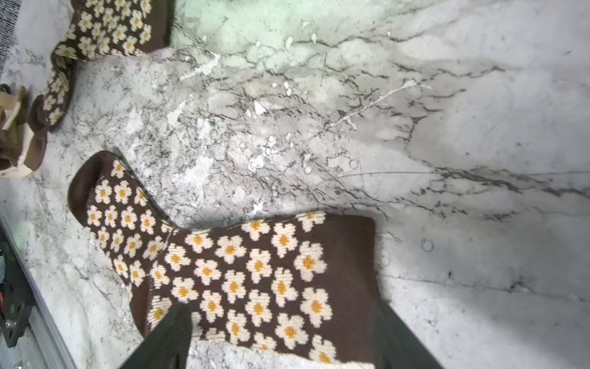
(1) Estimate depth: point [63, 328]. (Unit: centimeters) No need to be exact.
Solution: 30 cm from the camera.
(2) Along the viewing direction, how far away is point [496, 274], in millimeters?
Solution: About 135 mm from the camera.
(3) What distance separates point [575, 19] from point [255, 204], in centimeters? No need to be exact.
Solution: Roughly 19 cm.
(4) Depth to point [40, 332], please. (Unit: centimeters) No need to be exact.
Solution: It's 33 cm away.
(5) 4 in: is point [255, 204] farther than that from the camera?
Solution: yes
